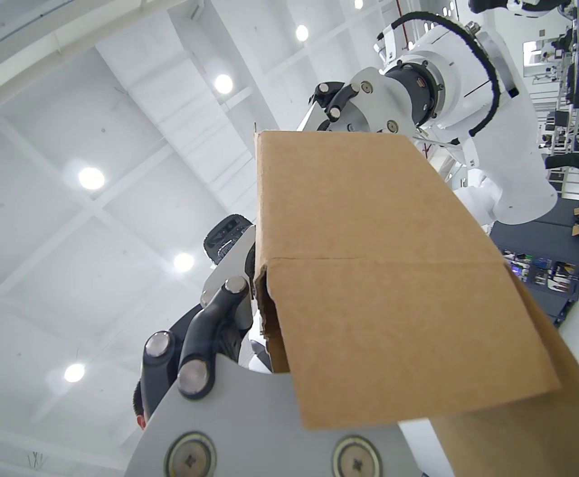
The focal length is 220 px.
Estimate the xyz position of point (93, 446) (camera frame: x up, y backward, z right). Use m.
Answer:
(-4.399, -4.061, -3.855)

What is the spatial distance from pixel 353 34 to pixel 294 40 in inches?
65.77

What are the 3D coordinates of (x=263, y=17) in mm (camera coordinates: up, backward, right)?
(4378, -4093, -341)

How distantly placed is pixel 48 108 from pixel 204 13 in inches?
135.57

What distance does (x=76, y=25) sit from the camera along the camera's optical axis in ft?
8.390

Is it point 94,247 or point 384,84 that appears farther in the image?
point 94,247

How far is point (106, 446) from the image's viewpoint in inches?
167.60

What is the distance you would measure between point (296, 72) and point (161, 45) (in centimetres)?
272.4

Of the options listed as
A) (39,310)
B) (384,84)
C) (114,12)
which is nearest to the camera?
(384,84)

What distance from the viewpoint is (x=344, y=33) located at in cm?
474.4

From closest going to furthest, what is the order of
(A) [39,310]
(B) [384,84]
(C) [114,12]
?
(B) [384,84] → (C) [114,12] → (A) [39,310]

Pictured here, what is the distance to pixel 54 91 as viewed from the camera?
12.074 ft

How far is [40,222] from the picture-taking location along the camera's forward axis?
154.25 inches

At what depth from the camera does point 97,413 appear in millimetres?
4385

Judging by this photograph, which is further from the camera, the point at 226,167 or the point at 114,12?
the point at 226,167

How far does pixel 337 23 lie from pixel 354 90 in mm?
6607

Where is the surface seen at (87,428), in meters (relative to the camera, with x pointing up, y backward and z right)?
(-4.155, -4.232, -4.118)

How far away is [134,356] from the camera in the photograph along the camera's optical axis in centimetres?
461.7

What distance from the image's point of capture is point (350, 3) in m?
4.591

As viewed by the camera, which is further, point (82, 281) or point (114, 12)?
point (82, 281)

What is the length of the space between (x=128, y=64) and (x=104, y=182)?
2.354 m

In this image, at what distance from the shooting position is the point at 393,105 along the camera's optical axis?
17.0cm

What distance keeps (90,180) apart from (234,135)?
3052 millimetres
